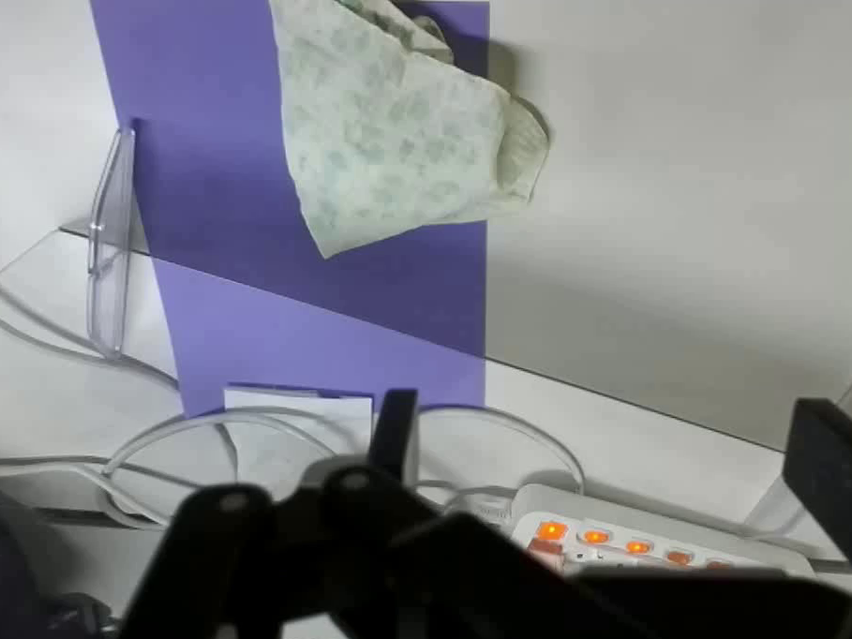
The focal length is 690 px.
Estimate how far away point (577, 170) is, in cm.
50.2
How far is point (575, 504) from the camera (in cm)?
62.4
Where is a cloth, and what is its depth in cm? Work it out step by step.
Pixel: (413, 143)
Endpoints: (283, 132), (489, 82)
Apparent size = √((489 − 283)² + (132 − 82)²) = 212 px
Actual size ≈ 13.9 cm
Depth = focal length × actual size ÷ apparent size = 690 × 13.9 ÷ 212 = 45.2 cm
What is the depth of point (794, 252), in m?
0.54
